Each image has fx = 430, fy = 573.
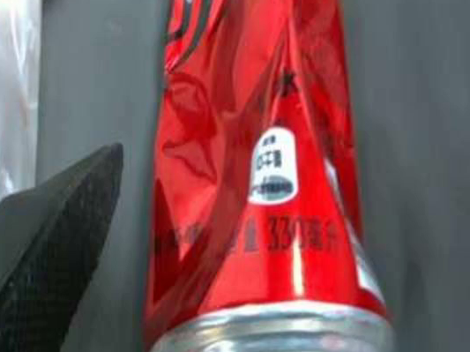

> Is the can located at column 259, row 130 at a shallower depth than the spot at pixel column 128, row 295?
yes
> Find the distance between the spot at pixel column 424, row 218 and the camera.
about 14.9 cm
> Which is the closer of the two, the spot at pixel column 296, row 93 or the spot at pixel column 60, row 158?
the spot at pixel column 296, row 93
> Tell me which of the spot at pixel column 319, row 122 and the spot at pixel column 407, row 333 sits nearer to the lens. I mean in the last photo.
the spot at pixel column 319, row 122
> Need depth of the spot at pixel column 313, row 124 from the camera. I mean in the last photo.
about 9.9 cm
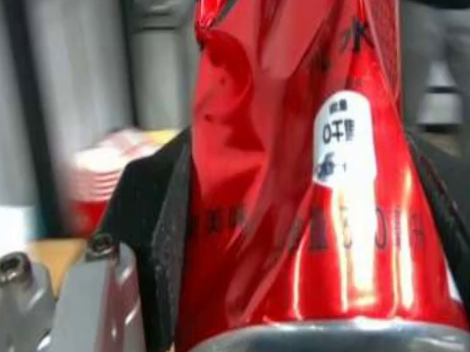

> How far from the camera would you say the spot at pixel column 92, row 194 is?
about 96.3 cm
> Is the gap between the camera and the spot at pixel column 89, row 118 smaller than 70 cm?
no
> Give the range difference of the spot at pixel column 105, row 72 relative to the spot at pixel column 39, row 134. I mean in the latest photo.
about 35.8 cm
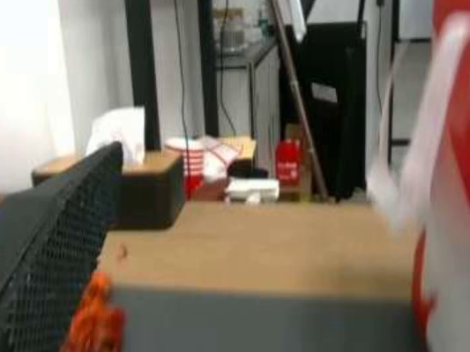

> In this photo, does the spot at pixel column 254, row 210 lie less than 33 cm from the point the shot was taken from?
no
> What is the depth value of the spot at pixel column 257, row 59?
about 193.7 cm
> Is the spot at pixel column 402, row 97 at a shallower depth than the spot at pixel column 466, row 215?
no
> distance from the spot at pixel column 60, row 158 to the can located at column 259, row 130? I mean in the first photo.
about 9.3 cm
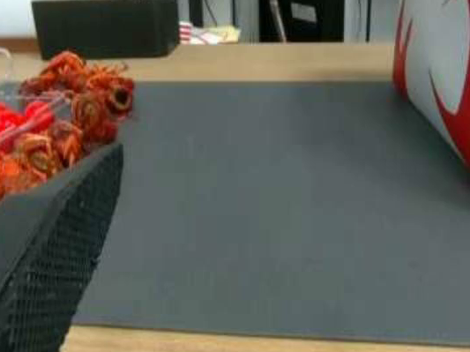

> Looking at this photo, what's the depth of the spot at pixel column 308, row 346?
about 22.0 cm
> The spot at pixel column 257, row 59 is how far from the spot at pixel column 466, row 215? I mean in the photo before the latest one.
about 170.7 cm
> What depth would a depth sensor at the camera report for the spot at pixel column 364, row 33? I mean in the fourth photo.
about 256.1 cm
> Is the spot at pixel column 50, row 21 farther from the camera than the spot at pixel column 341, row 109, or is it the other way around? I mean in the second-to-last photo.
the spot at pixel column 341, row 109
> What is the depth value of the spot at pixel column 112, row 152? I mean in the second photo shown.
about 105.6 cm
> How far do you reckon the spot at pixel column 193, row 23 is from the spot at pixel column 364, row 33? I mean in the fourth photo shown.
about 145.7 cm
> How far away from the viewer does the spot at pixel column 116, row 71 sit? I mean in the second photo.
about 118.8 cm
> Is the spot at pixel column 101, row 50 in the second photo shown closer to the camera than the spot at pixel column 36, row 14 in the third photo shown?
no
